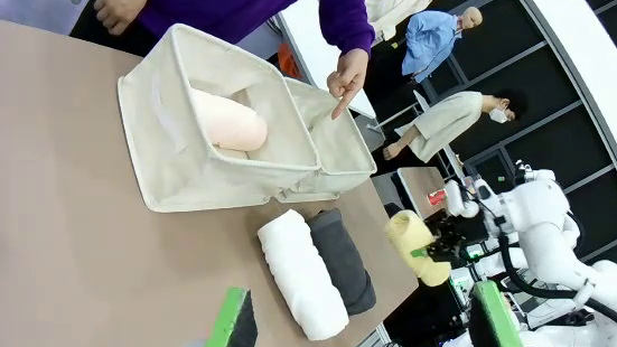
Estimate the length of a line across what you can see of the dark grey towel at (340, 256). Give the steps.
Real span: about 20.1 cm
Edges: (320, 213), (365, 310)
Apparent span = sqrt((365 - 320)^2 + (310 - 213)^2) = 107 px
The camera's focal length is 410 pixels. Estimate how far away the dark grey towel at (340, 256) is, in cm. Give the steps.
Distance from the camera = focal length * real span / apparent span = 410 * 20.1 / 107 = 77.0 cm
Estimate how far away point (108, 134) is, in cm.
46.6
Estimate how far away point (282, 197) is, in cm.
77.3
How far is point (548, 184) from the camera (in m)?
0.798
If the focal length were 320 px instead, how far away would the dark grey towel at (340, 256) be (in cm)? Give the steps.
Distance from the camera = focal length * real span / apparent span = 320 * 20.1 / 107 = 60.1 cm
